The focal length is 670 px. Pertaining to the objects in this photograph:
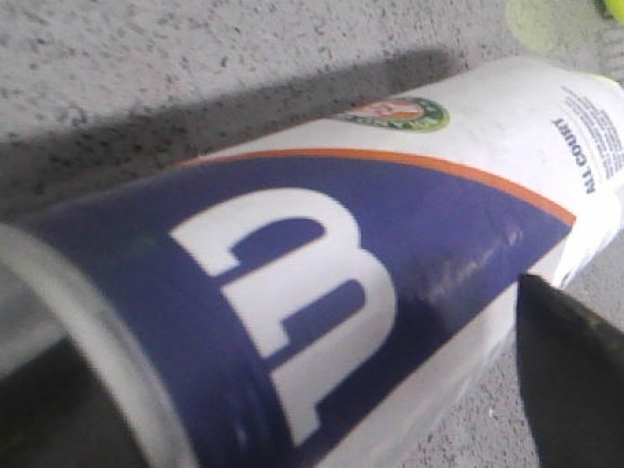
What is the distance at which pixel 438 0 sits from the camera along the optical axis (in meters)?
0.264

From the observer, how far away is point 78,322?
0.081 m

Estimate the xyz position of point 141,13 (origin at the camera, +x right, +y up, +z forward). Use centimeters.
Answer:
(-4.2, 5.4, 16.4)

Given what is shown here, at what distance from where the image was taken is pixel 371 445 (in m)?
0.104

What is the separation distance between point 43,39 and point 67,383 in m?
0.090

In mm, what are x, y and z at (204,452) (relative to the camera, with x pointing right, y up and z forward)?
(-12, -25, 82)

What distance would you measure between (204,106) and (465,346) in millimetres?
94

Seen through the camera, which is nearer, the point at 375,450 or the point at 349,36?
the point at 375,450

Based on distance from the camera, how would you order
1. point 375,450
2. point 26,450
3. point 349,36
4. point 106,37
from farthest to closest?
point 349,36 → point 106,37 → point 375,450 → point 26,450

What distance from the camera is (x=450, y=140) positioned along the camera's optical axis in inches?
5.64

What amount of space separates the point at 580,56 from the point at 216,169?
0.317 m

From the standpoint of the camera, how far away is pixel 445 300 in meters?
0.119

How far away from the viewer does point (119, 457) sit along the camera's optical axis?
97 mm

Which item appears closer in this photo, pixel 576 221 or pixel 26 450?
pixel 26 450

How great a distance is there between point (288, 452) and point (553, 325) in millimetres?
42

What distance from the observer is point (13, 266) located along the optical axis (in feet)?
0.277

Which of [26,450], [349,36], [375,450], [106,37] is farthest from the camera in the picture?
[349,36]

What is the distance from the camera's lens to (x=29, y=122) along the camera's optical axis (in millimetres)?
143

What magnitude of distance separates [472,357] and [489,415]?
153 mm

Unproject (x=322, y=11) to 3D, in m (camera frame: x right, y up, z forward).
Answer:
(0.003, 0.072, 0.212)

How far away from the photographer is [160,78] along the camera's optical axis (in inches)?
6.56

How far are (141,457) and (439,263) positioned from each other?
0.062 meters
